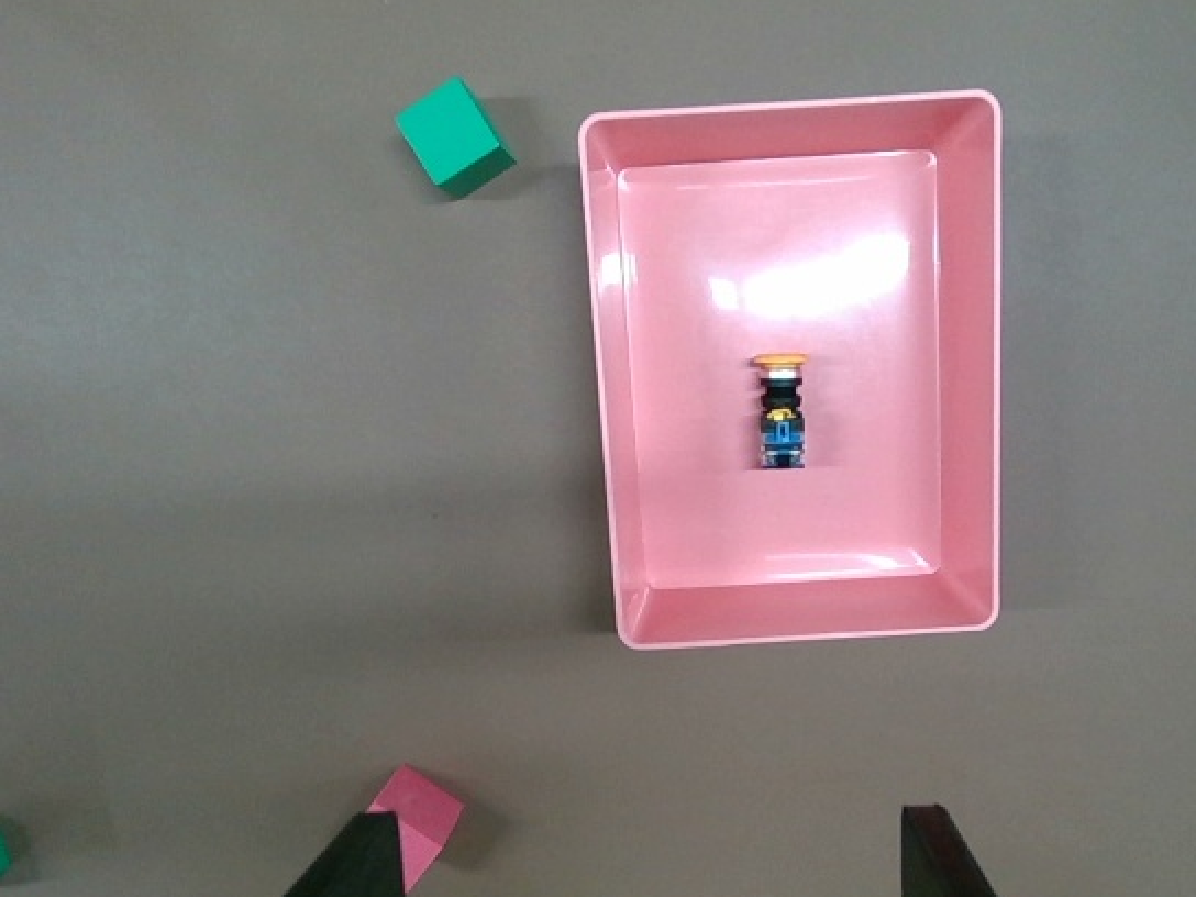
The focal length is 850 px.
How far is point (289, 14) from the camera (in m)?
0.56
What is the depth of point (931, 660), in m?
0.64
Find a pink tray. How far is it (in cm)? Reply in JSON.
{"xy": [968, 379], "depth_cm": 54.6}
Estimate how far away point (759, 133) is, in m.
0.52
